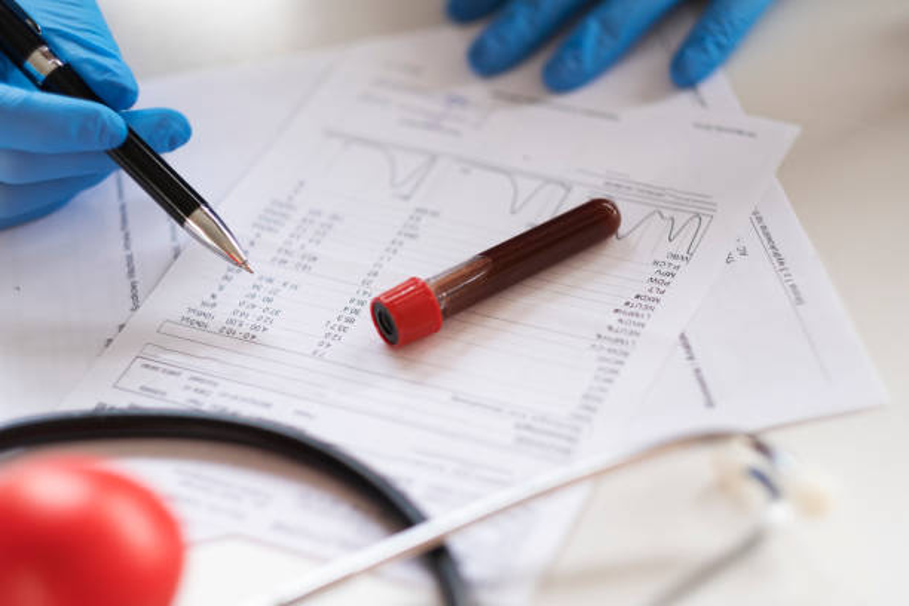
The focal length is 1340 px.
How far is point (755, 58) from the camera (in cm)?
48.5
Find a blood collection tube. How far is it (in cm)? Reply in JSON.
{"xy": [489, 274], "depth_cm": 39.8}
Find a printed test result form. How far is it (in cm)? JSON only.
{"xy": [429, 219], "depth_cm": 43.5}
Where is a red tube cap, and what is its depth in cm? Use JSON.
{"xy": [406, 312], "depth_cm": 38.6}
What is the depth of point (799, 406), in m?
0.36
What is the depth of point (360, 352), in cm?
39.4
